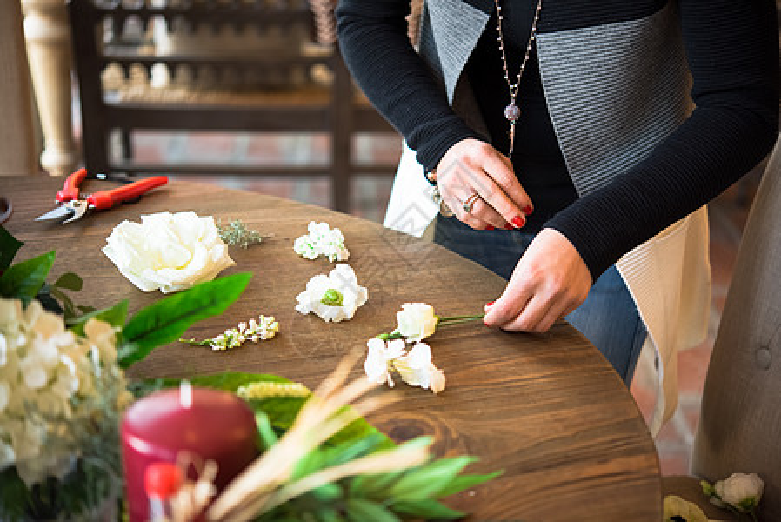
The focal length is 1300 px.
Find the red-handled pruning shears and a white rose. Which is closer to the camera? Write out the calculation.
Red-handled pruning shears: at (96, 199), depth ≈ 162.1 cm
White rose: at (167, 251), depth ≈ 140.9 cm
Compare the depths: 140.9 < 162.1
Closer: white rose
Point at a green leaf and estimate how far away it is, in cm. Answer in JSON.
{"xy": [178, 315], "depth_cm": 118.9}
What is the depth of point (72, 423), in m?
1.050
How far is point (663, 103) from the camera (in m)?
1.704
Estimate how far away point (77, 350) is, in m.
1.066
